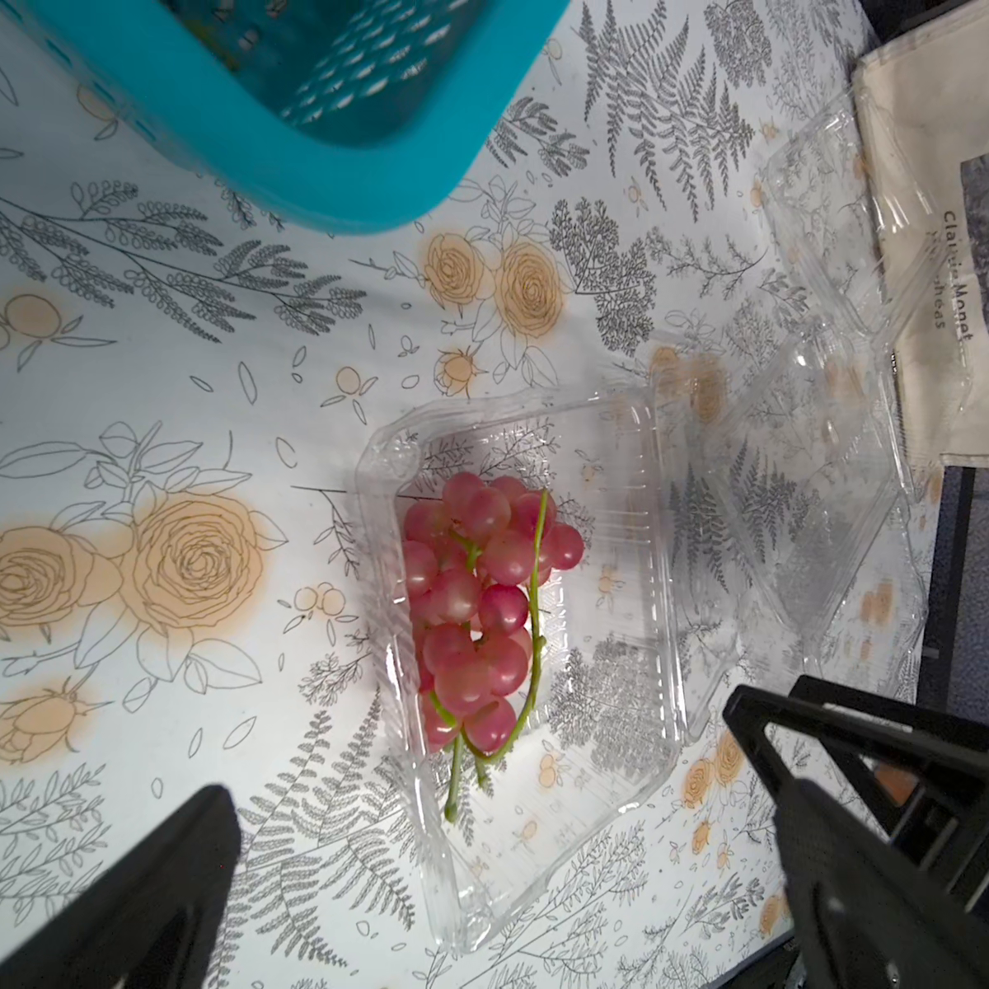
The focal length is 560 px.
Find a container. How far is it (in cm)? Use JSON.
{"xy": [592, 753], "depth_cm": 30.2}
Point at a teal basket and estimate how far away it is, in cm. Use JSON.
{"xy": [384, 70], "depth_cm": 13.1}
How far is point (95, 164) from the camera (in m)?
0.158
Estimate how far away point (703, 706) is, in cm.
36.6
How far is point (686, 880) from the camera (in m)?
0.366
